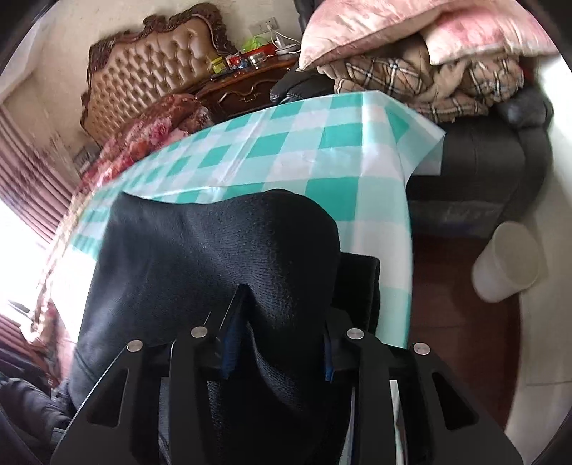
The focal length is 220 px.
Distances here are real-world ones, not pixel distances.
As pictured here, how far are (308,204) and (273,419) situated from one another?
0.109 metres

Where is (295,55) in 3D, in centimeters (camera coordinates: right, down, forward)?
(3.8, -85.6, 77.6)

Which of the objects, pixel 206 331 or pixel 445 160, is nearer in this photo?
pixel 206 331

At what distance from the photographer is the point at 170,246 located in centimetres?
15.7

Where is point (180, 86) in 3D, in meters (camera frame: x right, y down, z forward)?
(-0.788, -1.105, 1.197)

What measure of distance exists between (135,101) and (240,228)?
83.07 inches

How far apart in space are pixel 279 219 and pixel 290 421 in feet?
0.321

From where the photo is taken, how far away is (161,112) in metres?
1.056

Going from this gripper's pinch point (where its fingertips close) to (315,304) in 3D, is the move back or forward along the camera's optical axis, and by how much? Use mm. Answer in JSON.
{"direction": "back", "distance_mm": 39}

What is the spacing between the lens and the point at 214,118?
1.053m

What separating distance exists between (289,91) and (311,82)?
0.215 ft

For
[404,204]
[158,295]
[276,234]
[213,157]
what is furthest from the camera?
[213,157]

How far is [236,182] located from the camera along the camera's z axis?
29.0 cm

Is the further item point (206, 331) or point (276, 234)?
point (276, 234)

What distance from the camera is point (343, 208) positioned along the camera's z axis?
0.661 feet

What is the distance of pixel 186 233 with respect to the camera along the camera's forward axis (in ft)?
0.494

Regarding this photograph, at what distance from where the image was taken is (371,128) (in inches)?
9.95

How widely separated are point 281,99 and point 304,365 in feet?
1.999

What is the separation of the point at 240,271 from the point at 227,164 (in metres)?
0.265

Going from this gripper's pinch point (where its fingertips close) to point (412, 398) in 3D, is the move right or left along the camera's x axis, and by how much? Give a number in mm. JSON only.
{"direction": "right", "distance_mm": 40}

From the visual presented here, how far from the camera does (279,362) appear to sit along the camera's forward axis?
83 mm

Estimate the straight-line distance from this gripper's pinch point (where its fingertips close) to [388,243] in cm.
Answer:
9.5

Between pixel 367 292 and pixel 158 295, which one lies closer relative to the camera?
pixel 367 292

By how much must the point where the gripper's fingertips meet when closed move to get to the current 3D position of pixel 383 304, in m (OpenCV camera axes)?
(0.068, 0.012, 0.015)

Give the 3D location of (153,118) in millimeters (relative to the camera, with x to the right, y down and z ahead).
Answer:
(-851, -754, 1055)

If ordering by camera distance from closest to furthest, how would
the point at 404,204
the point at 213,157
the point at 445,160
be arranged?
the point at 404,204, the point at 213,157, the point at 445,160

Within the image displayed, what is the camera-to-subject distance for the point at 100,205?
2.045 feet
